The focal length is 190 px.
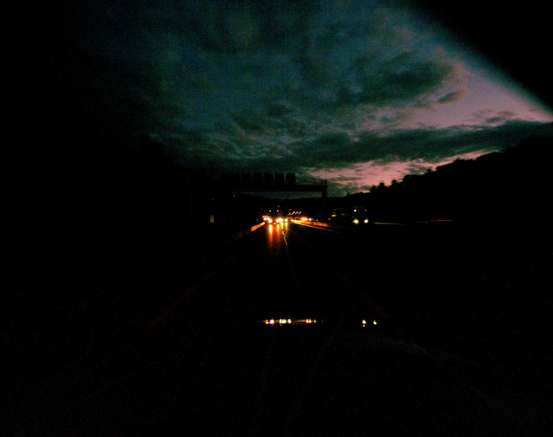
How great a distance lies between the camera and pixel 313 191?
3118cm

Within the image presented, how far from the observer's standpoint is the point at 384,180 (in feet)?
226

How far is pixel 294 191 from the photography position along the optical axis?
3131cm

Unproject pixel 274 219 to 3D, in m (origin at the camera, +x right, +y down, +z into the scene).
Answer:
(-0.76, -0.31, 48.29)

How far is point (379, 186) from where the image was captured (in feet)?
228

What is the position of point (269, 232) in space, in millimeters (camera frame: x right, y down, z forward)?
(-836, 1305, 21195)

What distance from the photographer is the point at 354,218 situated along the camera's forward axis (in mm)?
39163

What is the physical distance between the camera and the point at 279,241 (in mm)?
13079

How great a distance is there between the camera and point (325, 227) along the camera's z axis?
21.9 m

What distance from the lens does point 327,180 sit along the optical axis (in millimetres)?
30805

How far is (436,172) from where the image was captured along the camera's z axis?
49.1 metres

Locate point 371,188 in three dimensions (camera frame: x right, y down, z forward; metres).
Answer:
(36.76, -12.82, 76.34)

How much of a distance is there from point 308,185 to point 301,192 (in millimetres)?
1566

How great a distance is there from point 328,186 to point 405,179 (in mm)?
44806
